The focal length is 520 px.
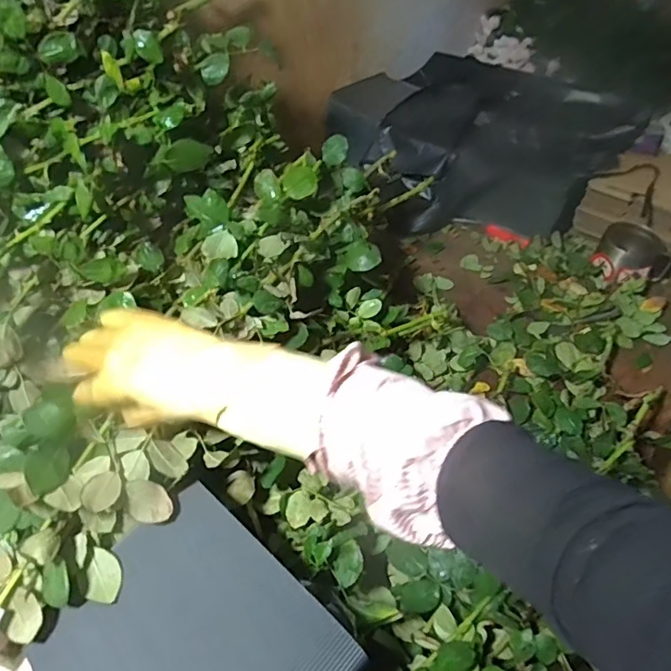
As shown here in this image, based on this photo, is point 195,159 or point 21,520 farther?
point 195,159

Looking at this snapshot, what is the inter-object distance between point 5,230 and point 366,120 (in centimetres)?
95.4

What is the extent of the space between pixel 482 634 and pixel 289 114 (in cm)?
105.8

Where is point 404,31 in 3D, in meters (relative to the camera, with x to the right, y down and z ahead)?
(0.187, -0.829, 1.415)

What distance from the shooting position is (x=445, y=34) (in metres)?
1.47

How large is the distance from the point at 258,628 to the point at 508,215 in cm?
91.9

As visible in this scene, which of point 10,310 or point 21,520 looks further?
point 10,310

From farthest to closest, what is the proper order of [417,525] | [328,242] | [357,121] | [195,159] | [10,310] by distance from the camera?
[357,121]
[328,242]
[195,159]
[10,310]
[417,525]

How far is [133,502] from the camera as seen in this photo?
0.52 metres

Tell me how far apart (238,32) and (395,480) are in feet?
2.20

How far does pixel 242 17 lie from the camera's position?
939 millimetres

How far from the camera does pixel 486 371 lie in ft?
2.74

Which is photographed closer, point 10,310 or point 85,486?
point 85,486

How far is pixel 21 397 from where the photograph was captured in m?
0.58

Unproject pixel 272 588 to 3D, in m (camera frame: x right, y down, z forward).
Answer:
(-0.059, 0.236, 0.484)

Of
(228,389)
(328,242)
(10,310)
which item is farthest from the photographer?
(328,242)

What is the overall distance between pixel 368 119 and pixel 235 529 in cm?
109.6

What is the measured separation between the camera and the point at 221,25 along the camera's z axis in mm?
904

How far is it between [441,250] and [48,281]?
2.427 ft

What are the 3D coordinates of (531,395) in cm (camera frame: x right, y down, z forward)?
(30.8, 9.4, 81.5)

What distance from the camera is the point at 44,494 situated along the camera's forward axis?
48.5 centimetres

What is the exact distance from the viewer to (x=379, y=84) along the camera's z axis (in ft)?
4.29

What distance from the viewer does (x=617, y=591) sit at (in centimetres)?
23.9
